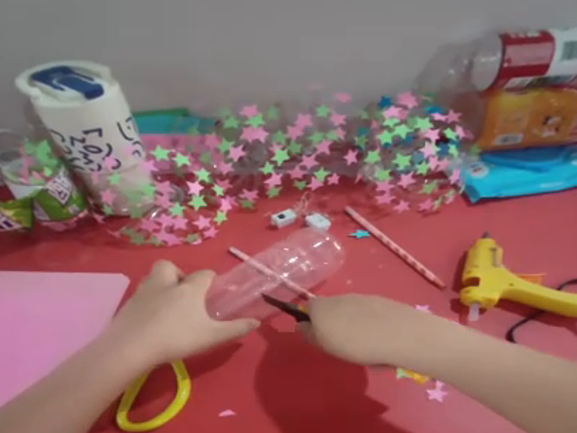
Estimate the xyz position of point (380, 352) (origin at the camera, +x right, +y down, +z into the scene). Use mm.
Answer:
(58, 109, 261)

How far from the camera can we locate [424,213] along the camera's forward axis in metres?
0.541

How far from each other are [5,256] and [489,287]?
0.506m

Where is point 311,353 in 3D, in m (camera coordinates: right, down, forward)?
(0.021, 0.152, 0.361)

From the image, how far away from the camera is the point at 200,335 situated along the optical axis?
12.07 inches

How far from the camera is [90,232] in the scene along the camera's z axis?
0.529 m

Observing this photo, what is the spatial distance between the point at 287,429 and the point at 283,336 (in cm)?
10.8

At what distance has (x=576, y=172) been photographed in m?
0.581

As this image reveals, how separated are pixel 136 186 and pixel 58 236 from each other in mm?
138

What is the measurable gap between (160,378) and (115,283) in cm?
15.9

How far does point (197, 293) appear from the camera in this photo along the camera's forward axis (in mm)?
338

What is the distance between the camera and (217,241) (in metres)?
0.517

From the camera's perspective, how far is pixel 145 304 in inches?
12.46

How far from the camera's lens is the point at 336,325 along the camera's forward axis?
0.292m

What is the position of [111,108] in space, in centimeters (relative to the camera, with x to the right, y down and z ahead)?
(-16.4, -12.1, 46.9)

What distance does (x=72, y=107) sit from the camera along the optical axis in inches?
17.71
